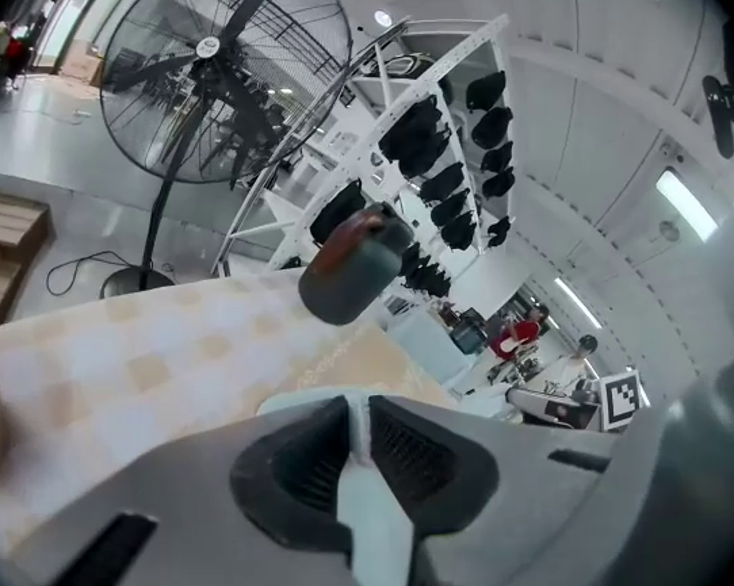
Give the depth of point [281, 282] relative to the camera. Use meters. 0.350 m
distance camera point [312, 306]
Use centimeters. 34.5 cm
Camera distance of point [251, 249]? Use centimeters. 132.2 cm
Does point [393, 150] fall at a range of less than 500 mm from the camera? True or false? false
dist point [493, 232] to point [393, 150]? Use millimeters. 1657 mm
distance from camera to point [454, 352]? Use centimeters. 148.7 cm
